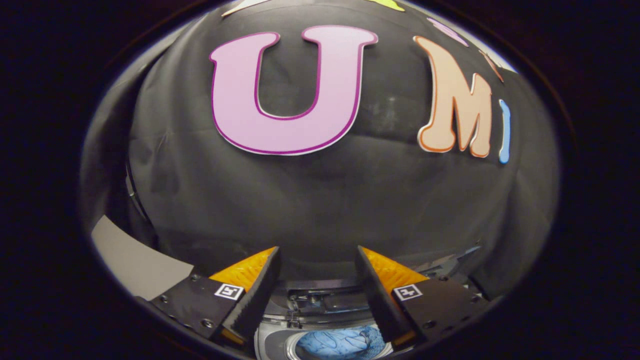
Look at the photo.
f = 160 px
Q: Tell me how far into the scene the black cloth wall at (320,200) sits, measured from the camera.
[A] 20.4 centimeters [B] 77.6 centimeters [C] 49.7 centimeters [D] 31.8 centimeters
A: D
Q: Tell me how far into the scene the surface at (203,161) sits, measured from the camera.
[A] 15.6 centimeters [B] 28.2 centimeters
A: B
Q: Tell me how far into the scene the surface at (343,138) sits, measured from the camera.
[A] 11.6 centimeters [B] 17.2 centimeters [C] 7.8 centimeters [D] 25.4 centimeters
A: D
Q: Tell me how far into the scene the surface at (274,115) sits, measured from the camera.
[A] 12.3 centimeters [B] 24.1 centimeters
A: B
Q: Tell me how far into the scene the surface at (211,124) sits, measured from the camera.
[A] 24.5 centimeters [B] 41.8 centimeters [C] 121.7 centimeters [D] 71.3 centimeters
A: A
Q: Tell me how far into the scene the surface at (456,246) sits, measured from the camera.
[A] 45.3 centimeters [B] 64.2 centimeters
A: A
